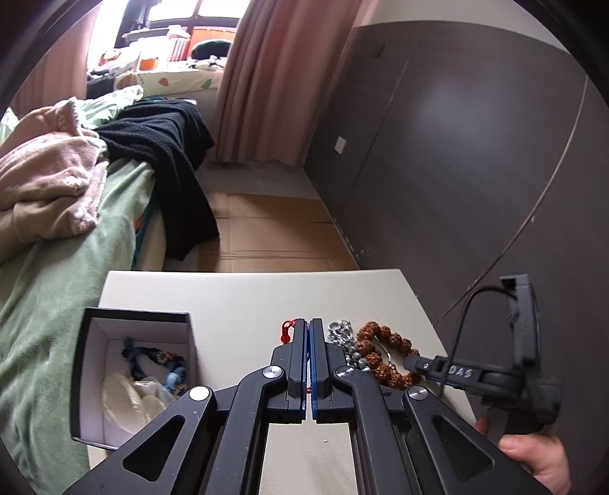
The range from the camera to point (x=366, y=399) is 62 millimeters.
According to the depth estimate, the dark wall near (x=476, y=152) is 487 millimeters from the camera.
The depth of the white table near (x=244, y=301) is 259 millimeters.
